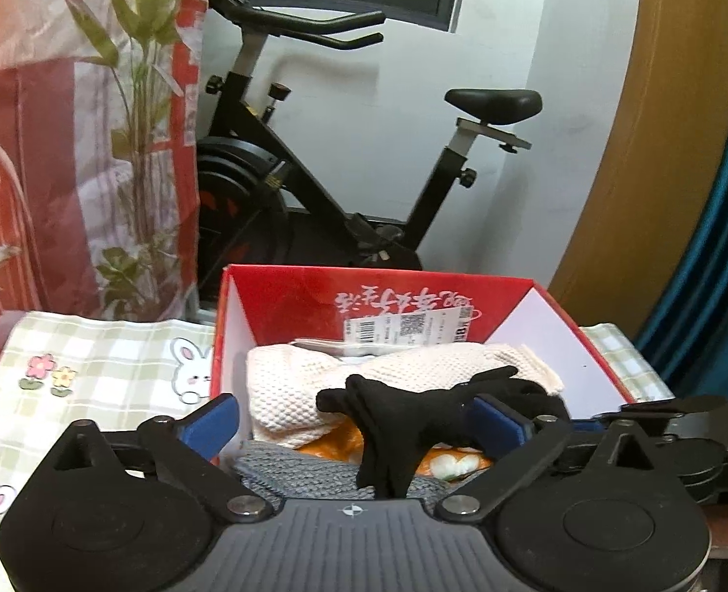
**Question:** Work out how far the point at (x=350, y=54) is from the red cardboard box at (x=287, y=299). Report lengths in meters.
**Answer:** About 1.007 m, straight-line.

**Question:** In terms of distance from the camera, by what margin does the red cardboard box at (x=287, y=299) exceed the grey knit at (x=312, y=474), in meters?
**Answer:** Something like 0.139 m.

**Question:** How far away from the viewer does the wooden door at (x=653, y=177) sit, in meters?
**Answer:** It's about 0.530 m away.

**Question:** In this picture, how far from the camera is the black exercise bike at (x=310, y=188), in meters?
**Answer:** I'd say 0.932 m.

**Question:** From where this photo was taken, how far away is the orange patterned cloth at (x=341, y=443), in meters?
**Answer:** Looks like 0.202 m.

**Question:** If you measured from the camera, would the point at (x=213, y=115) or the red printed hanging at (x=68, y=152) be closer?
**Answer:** The red printed hanging at (x=68, y=152) is closer.

